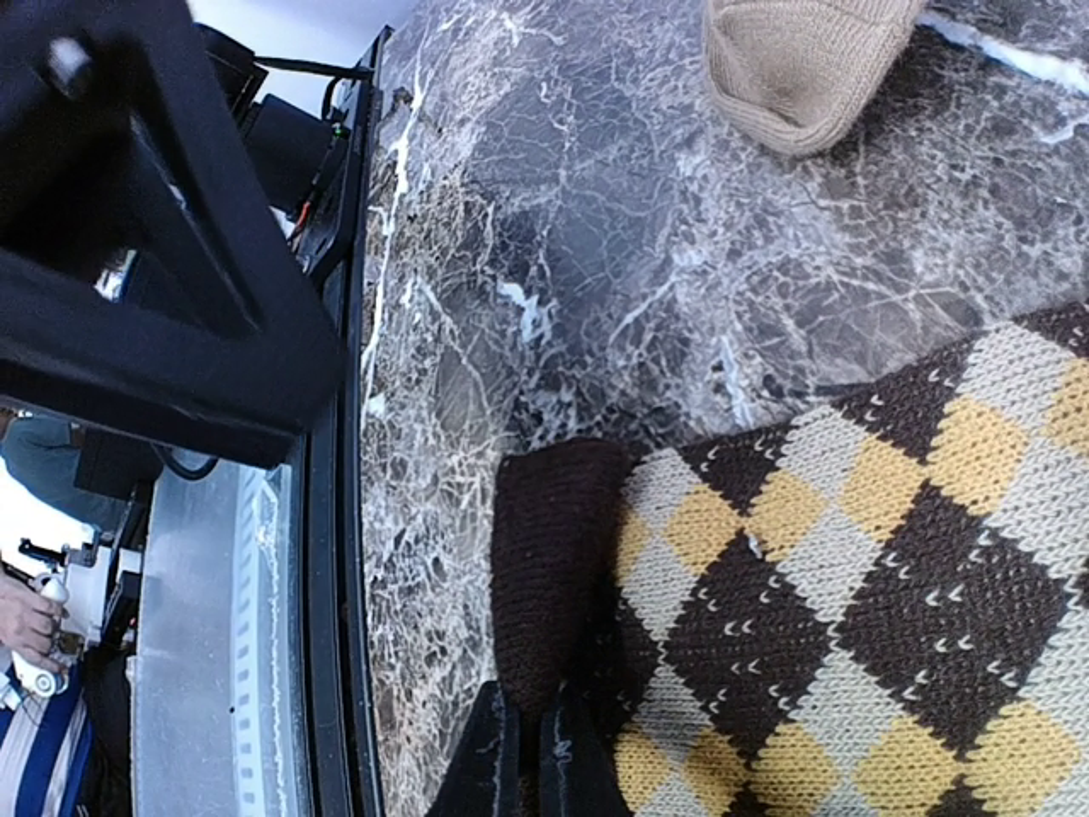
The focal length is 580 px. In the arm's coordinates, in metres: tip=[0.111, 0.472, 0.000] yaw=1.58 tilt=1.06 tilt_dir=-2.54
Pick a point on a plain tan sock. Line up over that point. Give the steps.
Plain tan sock: pixel (795, 67)
Going straight down, the gripper lands at: (568, 700)
Error right in the image ≈ 0.069 m
Error up in the image ≈ 0.095 m
Image right, in the arm's axes = (cos(yaw), sin(yaw)) = (cos(1.58), sin(1.58)) = (-0.009, 1.000)
Image up, in the arm's axes = (-sin(yaw), cos(yaw)) = (-1.000, -0.009)
Move = error right × image right + error up × image up = 0.069 × (-0.009, 1.000) + 0.095 × (-1.000, -0.009) = (-0.096, 0.068) m
New position = tip + move = (0.111, 0.472) + (-0.096, 0.068) = (0.015, 0.540) m
Length of the move = √((-0.096)² + 0.068²) = 0.118 m
Lined up before moving (within 0.02 m)? 0.118 ≥ 0.02, so no
